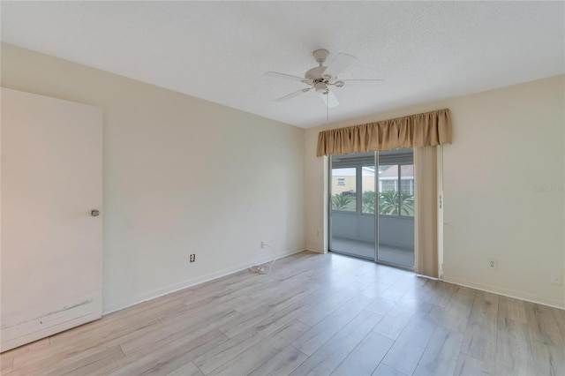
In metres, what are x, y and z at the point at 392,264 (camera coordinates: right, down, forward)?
(1.80, 1.25, 3.75)

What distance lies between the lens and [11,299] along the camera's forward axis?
1.84 meters

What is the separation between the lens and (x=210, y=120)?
3.21m

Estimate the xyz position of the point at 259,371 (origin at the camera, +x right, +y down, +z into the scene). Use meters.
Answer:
(-0.17, 1.30, 1.63)

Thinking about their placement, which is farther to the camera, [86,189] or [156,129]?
[156,129]

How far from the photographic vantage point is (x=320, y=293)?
281cm

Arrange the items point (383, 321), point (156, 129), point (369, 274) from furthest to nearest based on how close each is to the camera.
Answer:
point (369, 274), point (156, 129), point (383, 321)

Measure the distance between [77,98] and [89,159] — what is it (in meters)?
0.61

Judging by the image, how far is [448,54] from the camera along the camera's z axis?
2.06 m

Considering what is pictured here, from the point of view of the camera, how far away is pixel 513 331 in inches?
80.8

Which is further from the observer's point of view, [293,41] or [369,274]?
[369,274]

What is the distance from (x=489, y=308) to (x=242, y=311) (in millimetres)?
2640

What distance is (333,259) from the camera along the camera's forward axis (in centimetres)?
413

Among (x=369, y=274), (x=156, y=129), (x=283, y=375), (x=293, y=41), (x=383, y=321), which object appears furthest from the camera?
(x=369, y=274)

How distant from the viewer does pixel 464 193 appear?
3023 millimetres

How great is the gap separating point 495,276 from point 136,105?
471 cm

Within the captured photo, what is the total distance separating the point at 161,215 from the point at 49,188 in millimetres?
997

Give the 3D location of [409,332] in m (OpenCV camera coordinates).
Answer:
(1.13, 1.29, 2.05)

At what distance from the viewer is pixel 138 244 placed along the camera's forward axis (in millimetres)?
2574

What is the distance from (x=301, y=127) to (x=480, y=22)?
321 cm

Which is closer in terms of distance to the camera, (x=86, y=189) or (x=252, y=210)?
(x=86, y=189)

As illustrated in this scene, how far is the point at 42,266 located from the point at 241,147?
8.32ft

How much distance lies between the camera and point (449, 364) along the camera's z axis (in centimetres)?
168
